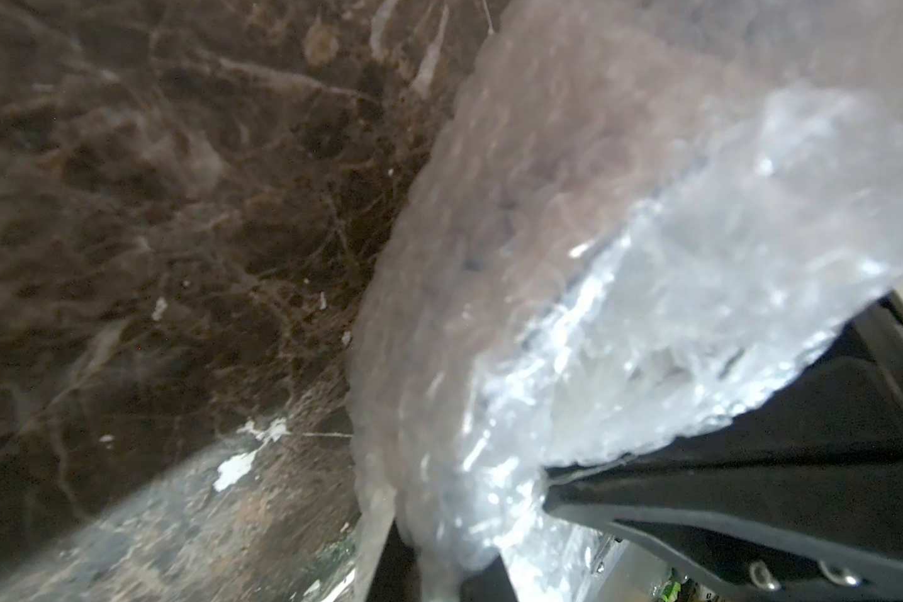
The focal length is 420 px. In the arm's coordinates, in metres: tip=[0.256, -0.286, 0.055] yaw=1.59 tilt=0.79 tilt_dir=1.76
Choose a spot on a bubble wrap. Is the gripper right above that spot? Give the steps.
Bubble wrap: at (751, 102)
Where the gripper would land: (335, 430)
Offset right in the image ≈ 0.015 m
Offset up in the image ≈ 0.082 m
Image right, in the arm's axes = (cos(yaw), sin(yaw)) = (cos(1.59), sin(1.59)) = (-0.019, 1.000)
Image up, in the arm's axes = (-sin(yaw), cos(yaw)) = (-1.000, -0.019)
Move = offset right × image right + offset up × image up = 0.015 × (-0.019, 1.000) + 0.082 × (-1.000, -0.019) = (-0.082, 0.013) m
Goal = tip + move = (0.256, -0.286) + (-0.082, 0.013) = (0.174, -0.273) m
Length of the move = √((-0.082)² + 0.013²) = 0.083 m
Lined up (within 0.02 m)? 0.083 ≥ 0.02, so no
